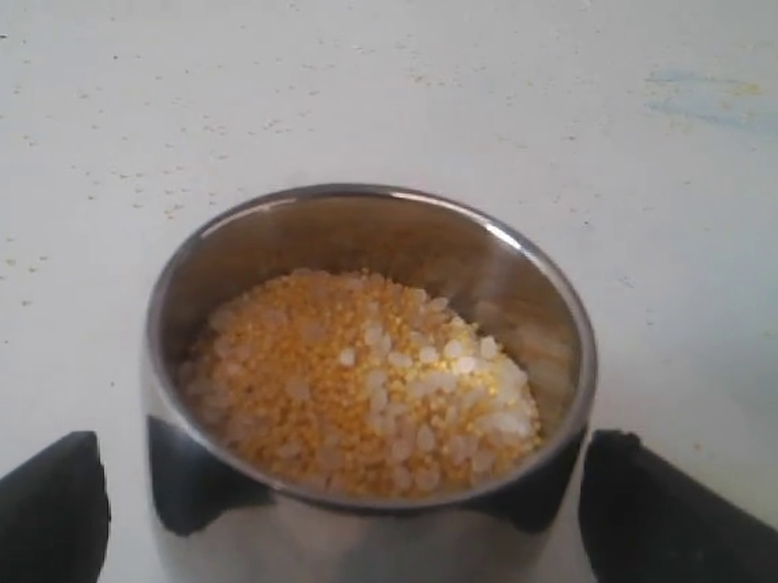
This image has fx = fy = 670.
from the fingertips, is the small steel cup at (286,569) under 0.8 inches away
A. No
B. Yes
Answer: A
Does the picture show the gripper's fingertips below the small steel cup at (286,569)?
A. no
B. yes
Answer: A
